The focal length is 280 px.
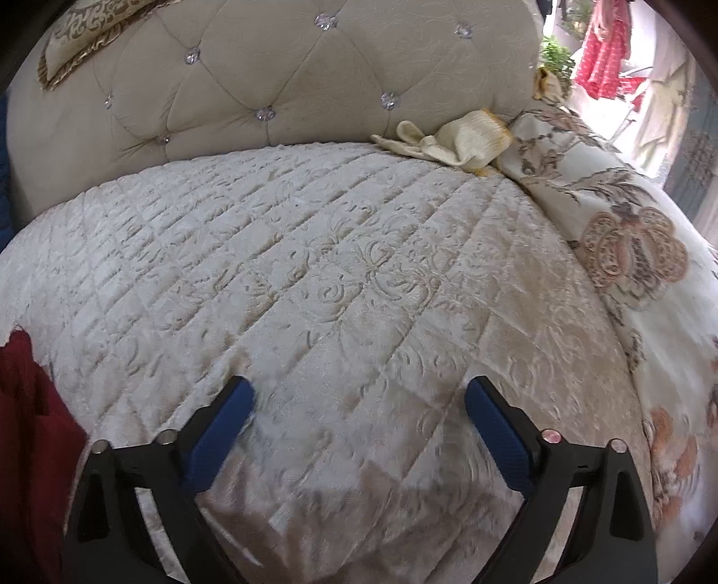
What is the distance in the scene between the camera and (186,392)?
103mm

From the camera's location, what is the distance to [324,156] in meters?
0.249

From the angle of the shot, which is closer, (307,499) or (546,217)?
(307,499)

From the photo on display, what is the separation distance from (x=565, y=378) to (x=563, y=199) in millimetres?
220

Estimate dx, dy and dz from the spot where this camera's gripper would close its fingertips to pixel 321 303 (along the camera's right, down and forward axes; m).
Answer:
(-0.020, -0.035, 0.008)

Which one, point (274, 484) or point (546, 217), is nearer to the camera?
point (274, 484)

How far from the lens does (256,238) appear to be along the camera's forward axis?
166 millimetres

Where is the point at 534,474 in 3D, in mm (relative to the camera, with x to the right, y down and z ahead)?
(50, 49, 56)

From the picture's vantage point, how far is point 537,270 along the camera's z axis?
17.9 centimetres

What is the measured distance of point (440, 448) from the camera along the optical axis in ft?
0.316

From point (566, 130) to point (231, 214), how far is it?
0.422m

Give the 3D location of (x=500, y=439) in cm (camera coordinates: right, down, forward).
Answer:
(4.8, 4.7, 7.7)

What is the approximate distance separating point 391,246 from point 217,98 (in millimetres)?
283

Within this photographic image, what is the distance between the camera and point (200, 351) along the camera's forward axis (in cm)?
11.7

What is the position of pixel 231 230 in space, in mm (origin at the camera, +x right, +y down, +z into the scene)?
(-88, -48, 171)

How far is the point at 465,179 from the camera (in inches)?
9.98

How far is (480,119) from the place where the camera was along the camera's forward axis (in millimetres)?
258

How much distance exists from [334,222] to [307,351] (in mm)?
95

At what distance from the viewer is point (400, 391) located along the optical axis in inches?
4.38

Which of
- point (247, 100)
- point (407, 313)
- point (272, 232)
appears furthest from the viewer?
point (247, 100)

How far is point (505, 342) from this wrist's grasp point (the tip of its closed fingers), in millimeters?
77

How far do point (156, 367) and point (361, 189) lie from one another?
7.37 inches

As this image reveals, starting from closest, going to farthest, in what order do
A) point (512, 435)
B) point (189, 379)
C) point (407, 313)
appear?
point (512, 435), point (189, 379), point (407, 313)

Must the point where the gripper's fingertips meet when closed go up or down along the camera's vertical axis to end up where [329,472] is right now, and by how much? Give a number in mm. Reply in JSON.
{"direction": "down", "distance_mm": 28}

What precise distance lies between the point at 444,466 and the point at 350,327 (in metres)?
0.076

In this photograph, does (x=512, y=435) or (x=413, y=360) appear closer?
(x=512, y=435)

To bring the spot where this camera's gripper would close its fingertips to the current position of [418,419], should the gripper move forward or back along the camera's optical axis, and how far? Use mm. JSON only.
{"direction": "back", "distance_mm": 25}
